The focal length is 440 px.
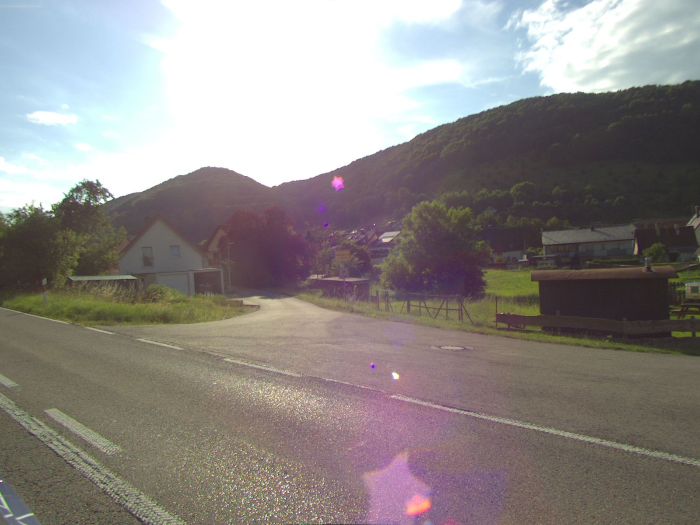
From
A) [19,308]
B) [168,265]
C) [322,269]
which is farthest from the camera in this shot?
[322,269]

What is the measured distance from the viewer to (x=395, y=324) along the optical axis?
45.9 ft

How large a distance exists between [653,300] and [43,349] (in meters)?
14.8

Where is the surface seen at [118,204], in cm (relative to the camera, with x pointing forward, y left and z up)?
(3173, 1712, 412)

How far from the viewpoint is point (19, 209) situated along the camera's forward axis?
2979 centimetres

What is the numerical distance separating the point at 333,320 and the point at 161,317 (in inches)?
218

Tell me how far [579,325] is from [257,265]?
41.9 m

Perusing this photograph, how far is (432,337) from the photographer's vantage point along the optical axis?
1077 centimetres

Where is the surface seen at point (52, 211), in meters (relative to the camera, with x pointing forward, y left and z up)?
(27.75, 19.35, 3.24)

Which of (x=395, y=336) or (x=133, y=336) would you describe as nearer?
(x=133, y=336)

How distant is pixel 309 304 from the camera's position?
1097 inches

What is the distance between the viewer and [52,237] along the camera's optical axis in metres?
24.2

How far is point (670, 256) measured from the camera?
79995mm

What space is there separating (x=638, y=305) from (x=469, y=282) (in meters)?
27.3

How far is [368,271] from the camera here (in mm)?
68173

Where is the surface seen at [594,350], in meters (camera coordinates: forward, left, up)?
(9.35, -5.14, -1.79)

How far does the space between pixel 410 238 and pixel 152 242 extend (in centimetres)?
2677

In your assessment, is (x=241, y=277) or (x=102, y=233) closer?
(x=102, y=233)

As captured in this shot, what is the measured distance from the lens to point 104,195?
30762 mm

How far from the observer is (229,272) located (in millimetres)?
59988

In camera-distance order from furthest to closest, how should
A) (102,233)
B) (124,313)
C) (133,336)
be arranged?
(102,233)
(124,313)
(133,336)

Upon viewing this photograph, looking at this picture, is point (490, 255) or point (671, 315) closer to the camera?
point (671, 315)

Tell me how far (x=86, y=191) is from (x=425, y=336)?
2942 cm
